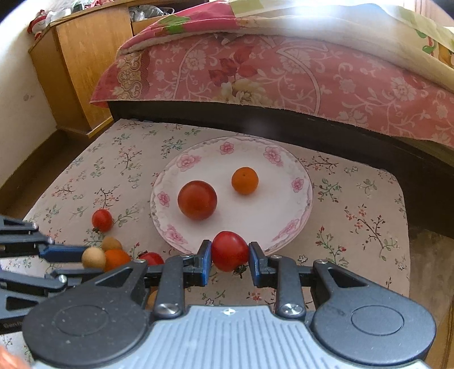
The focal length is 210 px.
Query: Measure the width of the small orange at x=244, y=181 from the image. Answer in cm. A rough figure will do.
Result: 3 centimetres or so.
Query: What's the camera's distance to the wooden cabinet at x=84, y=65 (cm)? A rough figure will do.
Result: Somewhere near 56 centimetres.
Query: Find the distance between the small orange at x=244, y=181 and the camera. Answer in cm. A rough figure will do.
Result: About 24 centimetres.
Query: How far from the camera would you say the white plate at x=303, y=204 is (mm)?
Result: 214 millimetres, roughly.
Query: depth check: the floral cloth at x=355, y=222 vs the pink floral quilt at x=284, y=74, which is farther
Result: Farther: the pink floral quilt
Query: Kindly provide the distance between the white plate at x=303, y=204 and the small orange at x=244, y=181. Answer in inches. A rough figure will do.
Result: Somewhere around 3 inches.
